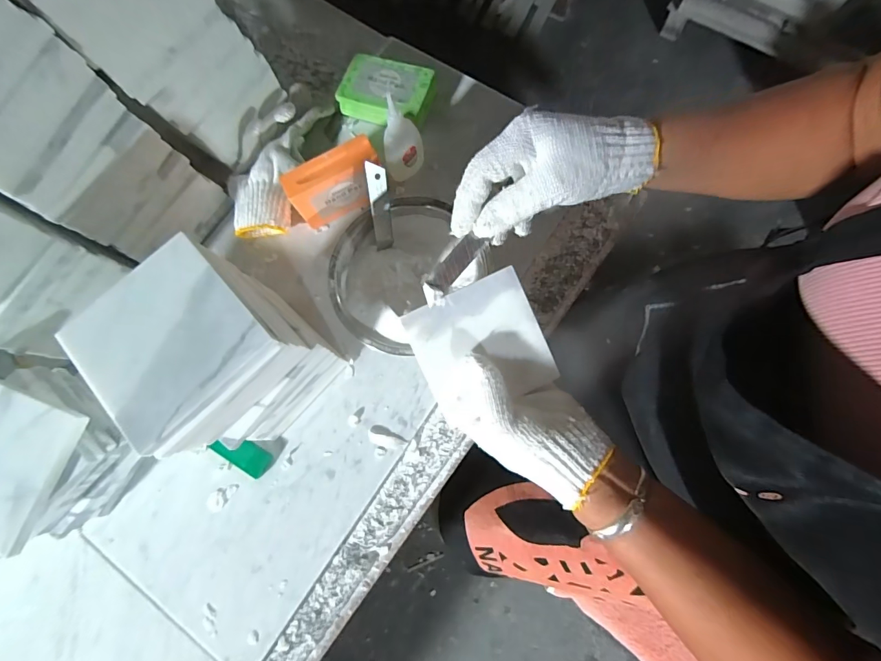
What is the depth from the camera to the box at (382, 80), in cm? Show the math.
Opposite edges: (339, 84), (423, 103)
Physical size across the line of sight ≈ 9.6 cm
Size in pixels = √((423 − 339)² + (103 − 84)²) = 86 px
Focal length ≈ 410 px
Distance = focal length × physical size ÷ size in pixels = 410 × 9.6 ÷ 86 = 45.8 cm
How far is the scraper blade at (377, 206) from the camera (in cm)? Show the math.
Opposite edges: (374, 163), (386, 249)
Physical size across the line of sight ≈ 7.9 cm
Size in pixels = √((386 − 374)² + (249 − 163)²) = 87 px
Distance = focal length × physical size ÷ size in pixels = 410 × 7.9 ÷ 87 = 37.2 cm
